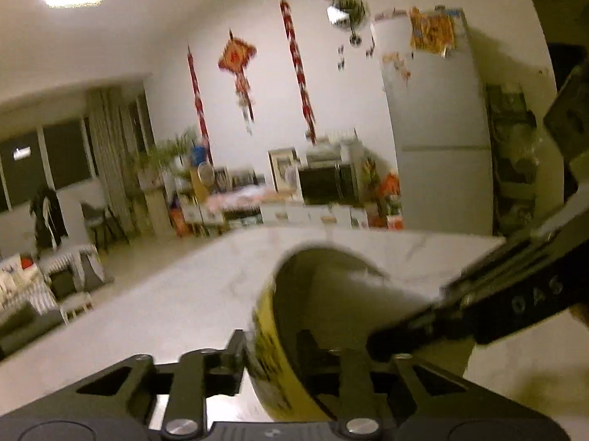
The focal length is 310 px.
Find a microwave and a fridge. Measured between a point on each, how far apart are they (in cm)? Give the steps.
Microwave: pixel (324, 184), depth ≈ 205.6 cm
Fridge: pixel (435, 93), depth ≈ 120.0 cm
Offset in the image plane ≈ 53.9 cm
Depth offset = 205.6 - 120.0 = 85.6 cm
Total distance = √(offset in the image plane² + depth offset²) = √(53.9² + 85.6²) = 101.2 cm
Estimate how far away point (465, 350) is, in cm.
12.2
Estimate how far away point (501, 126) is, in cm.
125.0
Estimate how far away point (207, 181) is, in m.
3.082
